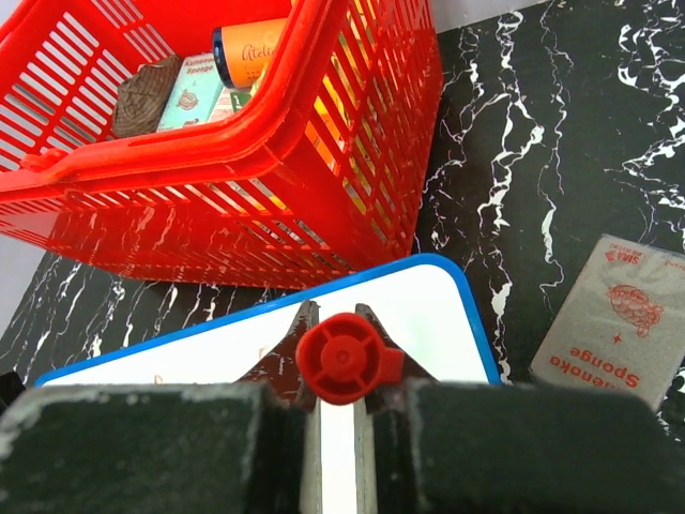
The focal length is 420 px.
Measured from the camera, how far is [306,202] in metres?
0.215

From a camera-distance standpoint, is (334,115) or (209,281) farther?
(209,281)

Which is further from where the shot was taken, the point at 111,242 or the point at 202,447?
the point at 111,242

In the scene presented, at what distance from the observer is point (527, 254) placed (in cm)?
33.5

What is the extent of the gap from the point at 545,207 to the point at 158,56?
1.629ft

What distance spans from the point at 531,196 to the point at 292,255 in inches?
8.26

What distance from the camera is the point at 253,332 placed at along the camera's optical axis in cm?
23.6

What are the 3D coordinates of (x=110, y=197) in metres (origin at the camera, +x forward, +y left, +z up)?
(0.264, 0.150, 0.041)

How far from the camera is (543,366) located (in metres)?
0.269

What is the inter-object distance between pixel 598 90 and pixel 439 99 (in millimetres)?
146

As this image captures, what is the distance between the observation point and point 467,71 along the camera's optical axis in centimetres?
45.7

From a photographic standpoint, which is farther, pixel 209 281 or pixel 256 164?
pixel 209 281

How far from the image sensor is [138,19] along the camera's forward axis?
19.32 inches

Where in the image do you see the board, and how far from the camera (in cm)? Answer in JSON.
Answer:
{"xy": [428, 311], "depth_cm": 20.7}

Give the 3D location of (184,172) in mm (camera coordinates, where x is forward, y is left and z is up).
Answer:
(184, 72, 39)

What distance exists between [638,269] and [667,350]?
2.11 inches

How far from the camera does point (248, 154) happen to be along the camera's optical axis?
0.515 feet

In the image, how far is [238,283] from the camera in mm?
432

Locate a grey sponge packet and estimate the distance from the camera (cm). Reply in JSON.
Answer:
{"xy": [615, 321], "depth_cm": 26.2}
